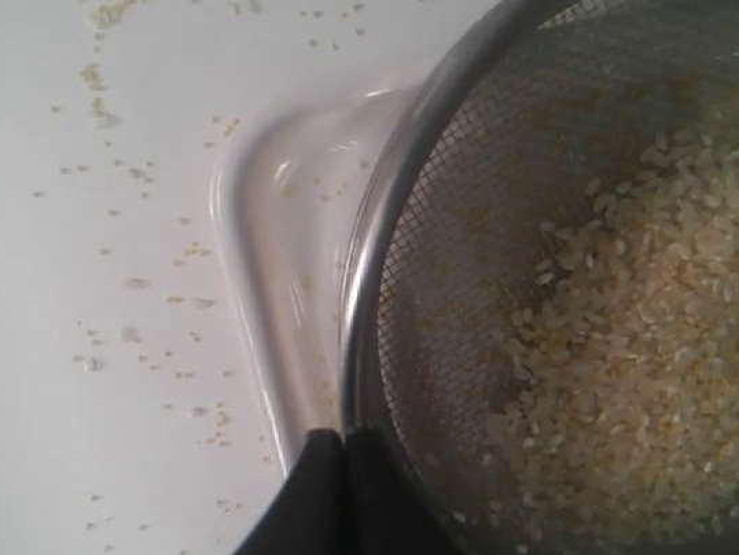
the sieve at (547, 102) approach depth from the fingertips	8.1 cm
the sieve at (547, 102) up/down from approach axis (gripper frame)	Up by 5.8 cm
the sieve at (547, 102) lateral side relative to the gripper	Right
